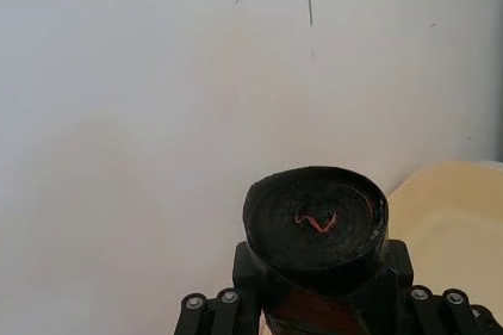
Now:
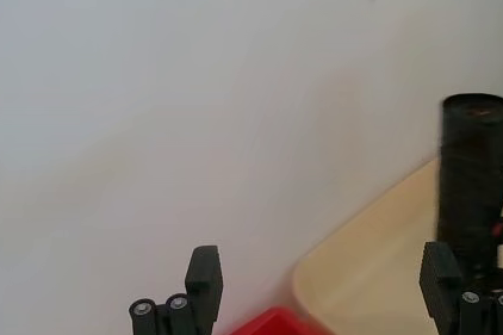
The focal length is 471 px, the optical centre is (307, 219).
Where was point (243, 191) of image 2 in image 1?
[189, 250]
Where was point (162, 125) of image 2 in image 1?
[74, 193]
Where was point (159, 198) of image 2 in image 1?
[82, 277]
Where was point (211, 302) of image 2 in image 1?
on the gripper
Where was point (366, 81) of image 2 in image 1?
[317, 108]
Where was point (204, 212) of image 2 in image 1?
[144, 283]
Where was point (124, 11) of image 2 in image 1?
[0, 66]
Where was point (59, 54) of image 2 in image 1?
out of view
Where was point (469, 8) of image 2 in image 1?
[419, 18]
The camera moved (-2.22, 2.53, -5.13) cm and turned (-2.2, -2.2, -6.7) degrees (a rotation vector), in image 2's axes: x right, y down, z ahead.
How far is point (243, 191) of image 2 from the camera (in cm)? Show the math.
Same point in image 1: (189, 250)
Lens distortion: small
Without the rotation = (189, 250) rotated by (2.2, 2.2, 6.7) degrees = (206, 219)
Disparity in x = 206 − 243 = -37 px
Pixels from centre = 206 − 307 = -101 px
Depth = (focal length × move right − pixels from centre × move ahead) ÷ disparity = (471 × (-2.22) − (-101) × (-5.13)) ÷ (-37) = (-1045.62 − 518.13) ÷ (-37) = -1563.75 ÷ (-37) = 42.3 cm
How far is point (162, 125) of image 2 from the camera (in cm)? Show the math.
Same point in image 1: (74, 193)
Lens distortion: small
Without the rotation = (74, 193) rotated by (2.2, 2.2, 6.7) degrees = (101, 150)
Disparity in x = 101 − 162 = -61 px
Pixels from centre = 101 − 307 = -206 px
Depth = (focal length × move right − pixels from centre × move ahead) ÷ disparity = (471 × (-2.22) − (-206) × (-5.13)) ÷ (-61) = (-1045.62 − 1056.78) ÷ (-61) = -2102.4 ÷ (-61) = 34.5 cm
